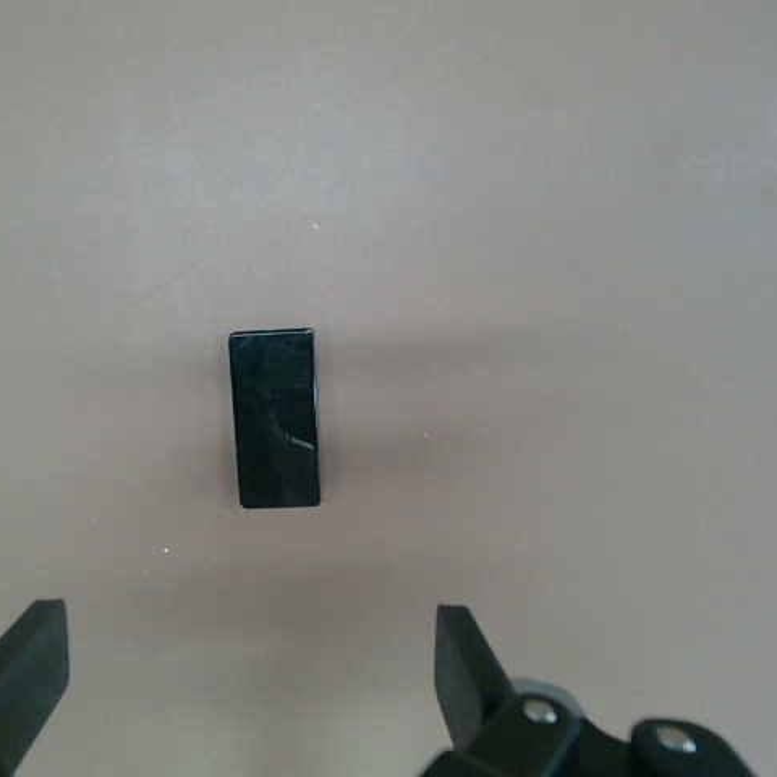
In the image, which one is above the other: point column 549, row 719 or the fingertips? the fingertips
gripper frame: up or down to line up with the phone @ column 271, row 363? up
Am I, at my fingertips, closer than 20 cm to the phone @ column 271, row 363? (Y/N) N
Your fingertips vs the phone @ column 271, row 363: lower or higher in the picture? lower
